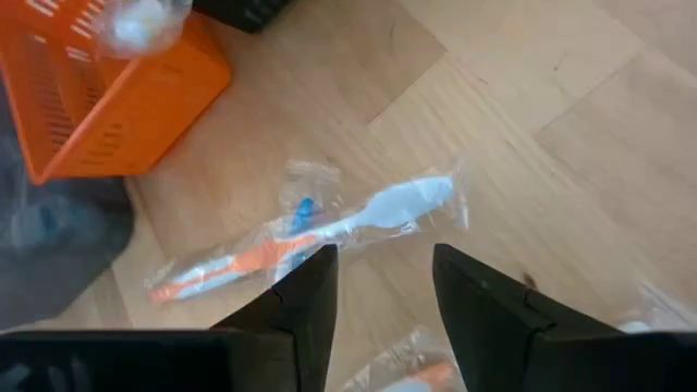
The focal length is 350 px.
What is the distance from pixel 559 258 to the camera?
12.3 cm

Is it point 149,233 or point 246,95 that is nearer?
point 246,95

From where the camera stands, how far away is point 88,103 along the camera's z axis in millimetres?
227

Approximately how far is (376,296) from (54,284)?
0.200 m

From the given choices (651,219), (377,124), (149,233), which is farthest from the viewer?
(149,233)

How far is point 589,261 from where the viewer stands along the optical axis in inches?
4.69

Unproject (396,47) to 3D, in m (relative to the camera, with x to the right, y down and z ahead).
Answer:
(0.022, -0.069, 0.161)

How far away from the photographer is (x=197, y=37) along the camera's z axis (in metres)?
0.181

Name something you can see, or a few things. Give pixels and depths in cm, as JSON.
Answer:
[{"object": "orange-and-blue toothbrush", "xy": [305, 234], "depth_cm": 16.0}]

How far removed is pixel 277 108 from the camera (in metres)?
0.187

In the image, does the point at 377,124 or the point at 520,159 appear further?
the point at 377,124

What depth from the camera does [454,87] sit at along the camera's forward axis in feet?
0.483

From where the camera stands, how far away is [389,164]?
155 millimetres

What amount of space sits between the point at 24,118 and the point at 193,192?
0.310 ft

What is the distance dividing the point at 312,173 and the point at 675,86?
141 millimetres

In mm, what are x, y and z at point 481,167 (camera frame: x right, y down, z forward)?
(52, -12, 139)

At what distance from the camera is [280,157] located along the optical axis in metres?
0.181

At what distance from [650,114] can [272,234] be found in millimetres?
157
